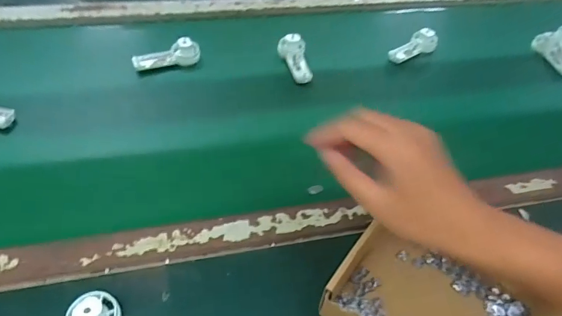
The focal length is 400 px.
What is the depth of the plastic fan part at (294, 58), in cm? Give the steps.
Endpoints: (288, 34), (300, 84)
True size ~ 7.6 cm
Size in the image = sqrt((300 - 288)**2 + (84 - 34)**2) = 51 px
Depth = focal length * true size / size in the image = 400 * 7.6 / 51 = 59.6 cm
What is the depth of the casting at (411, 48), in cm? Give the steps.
Endpoints: (387, 56), (437, 36)
True size ~ 8.3 cm
Size in the image = sqrt((437 - 387)**2 + (56 - 36)**2) = 54 px
Depth = focal length * true size / size in the image = 400 * 8.3 / 54 = 61.5 cm
